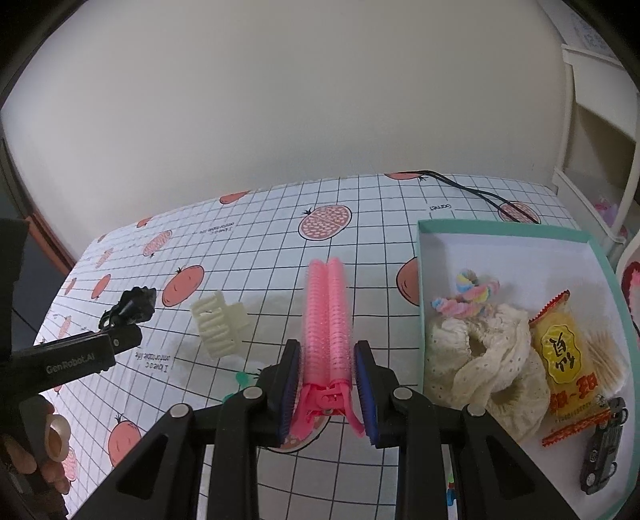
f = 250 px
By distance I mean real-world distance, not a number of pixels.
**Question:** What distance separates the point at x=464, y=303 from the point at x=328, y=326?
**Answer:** 9.8 cm.

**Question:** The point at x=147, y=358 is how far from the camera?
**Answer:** 21.4 cm.

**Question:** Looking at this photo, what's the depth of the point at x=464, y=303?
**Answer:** 14.8 cm.

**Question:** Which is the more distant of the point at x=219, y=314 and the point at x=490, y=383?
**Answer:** The point at x=219, y=314.

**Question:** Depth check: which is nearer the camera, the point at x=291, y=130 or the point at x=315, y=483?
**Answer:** The point at x=315, y=483.

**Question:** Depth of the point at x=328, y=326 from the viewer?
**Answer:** 12.1 cm.

